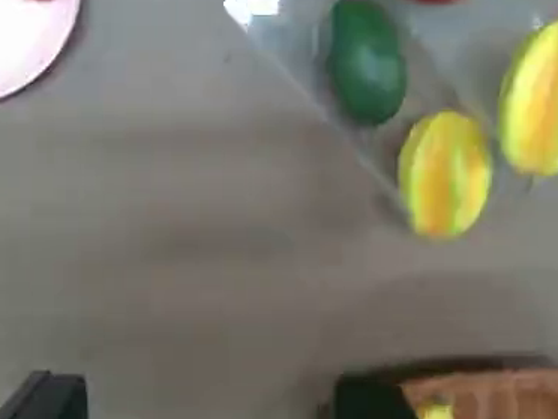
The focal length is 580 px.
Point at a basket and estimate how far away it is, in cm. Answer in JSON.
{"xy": [528, 403], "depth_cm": 58.8}
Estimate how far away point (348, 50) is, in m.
0.427
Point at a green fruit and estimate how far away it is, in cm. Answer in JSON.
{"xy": [365, 62], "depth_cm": 42.4}
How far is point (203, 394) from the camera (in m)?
0.579
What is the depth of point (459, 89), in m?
0.518
